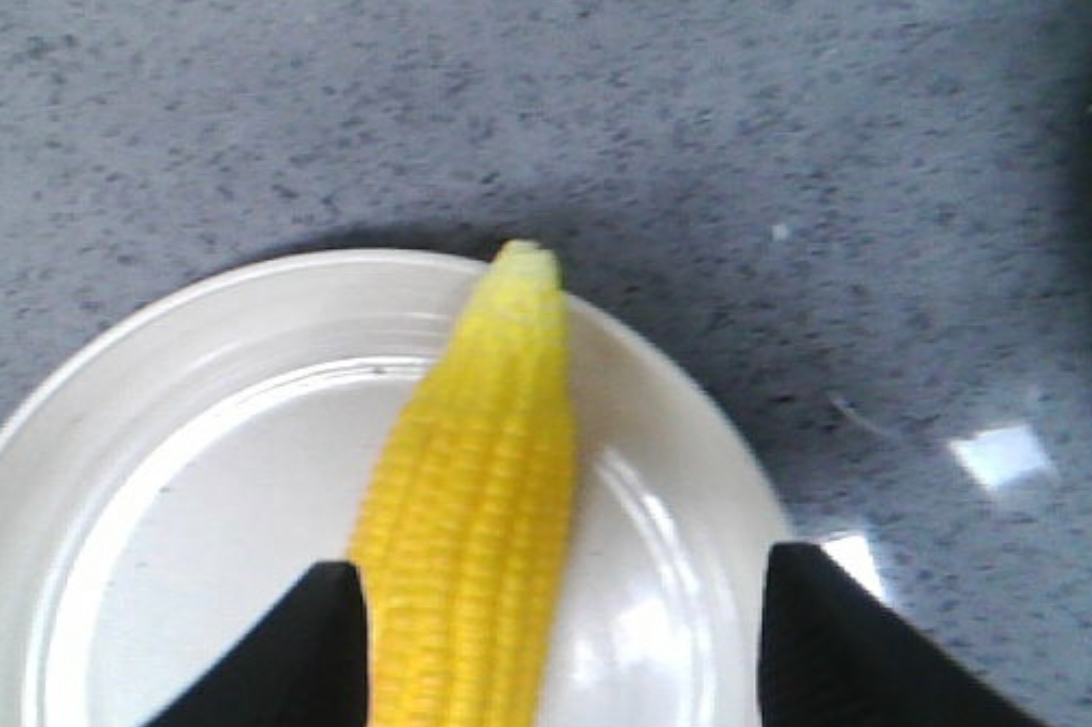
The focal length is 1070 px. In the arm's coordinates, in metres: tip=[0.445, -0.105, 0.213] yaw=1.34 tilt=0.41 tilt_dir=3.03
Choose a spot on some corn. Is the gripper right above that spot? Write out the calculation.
Corn: pixel (459, 550)
Going straight down, the gripper lands at: (573, 515)
Offset right in the picture ~ -0.022 m
Offset up in the picture ~ -0.006 m
Picture right, in the arm's axes = (cos(yaw), sin(yaw)) = (cos(1.34), sin(1.34)) = (0.229, 0.973)
Picture up, in the arm's axes = (-sin(yaw), cos(yaw)) = (-0.973, 0.229)
Move = offset right * picture right + offset up * picture up = -0.022 * (0.229, 0.973) + (-0.006) * (-0.973, 0.229) = (0.001, -0.023) m
New position = tip + move = (0.445, -0.105) + (0.001, -0.023) = (0.446, -0.128) m
Length of the move = sqrt(0.001**2 + (-0.023)**2) = 0.023 m
Lined up (within 0.02 m)? 0.023 >= 0.02, so no
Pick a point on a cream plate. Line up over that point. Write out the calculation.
Cream plate: pixel (187, 463)
Going straight down, the gripper lands at: (573, 515)
Offset right in the picture ~ -0.091 m
Offset up in the picture ~ 0.006 m
Picture right, in the arm's axes = (cos(yaw), sin(yaw)) = (cos(1.34), sin(1.34)) = (0.229, 0.973)
Picture up, in the arm's axes = (-sin(yaw), cos(yaw)) = (-0.973, 0.229)
Move = offset right * picture right + offset up * picture up = -0.091 * (0.229, 0.973) + 0.006 * (-0.973, 0.229) = (-0.027, -0.087) m
New position = tip + move = (0.445, -0.105) + (-0.027, -0.087) = (0.418, -0.192) m
Length of the move = sqrt((-0.027)**2 + (-0.087)**2) = 0.091 m
Lined up before moving (within 0.02 m)? 0.091 >= 0.02, so no
